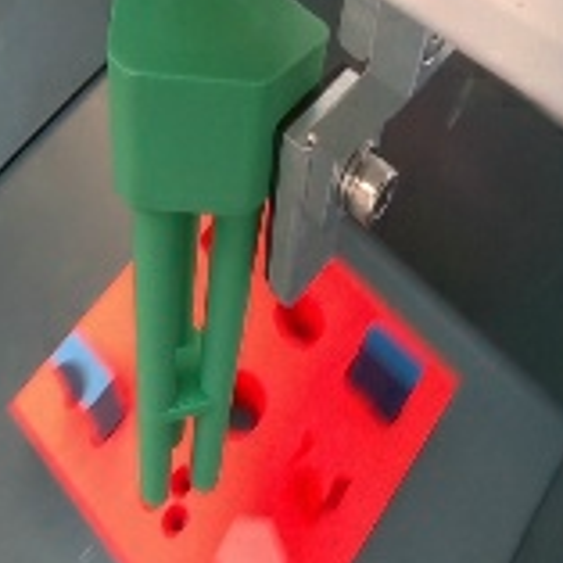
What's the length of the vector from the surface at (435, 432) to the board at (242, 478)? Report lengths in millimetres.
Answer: Approx. 165mm
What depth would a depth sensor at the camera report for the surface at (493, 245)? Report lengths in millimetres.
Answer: Approx. 443mm
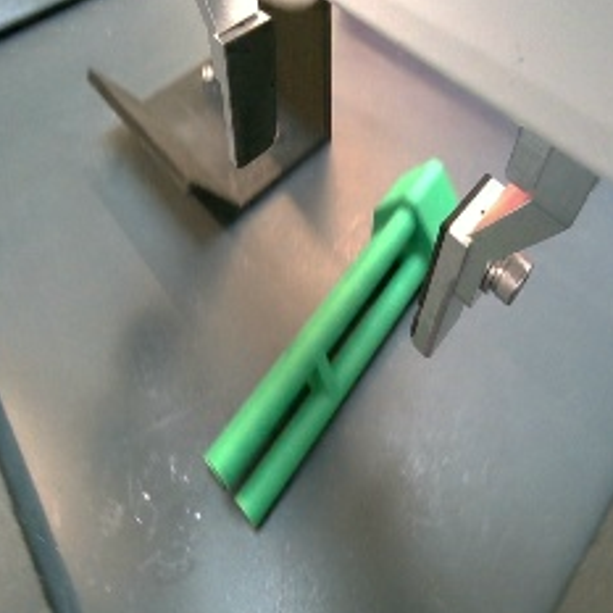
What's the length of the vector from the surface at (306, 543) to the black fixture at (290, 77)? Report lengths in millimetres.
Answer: Approx. 213mm
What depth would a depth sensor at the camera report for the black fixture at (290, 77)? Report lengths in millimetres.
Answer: Approx. 270mm
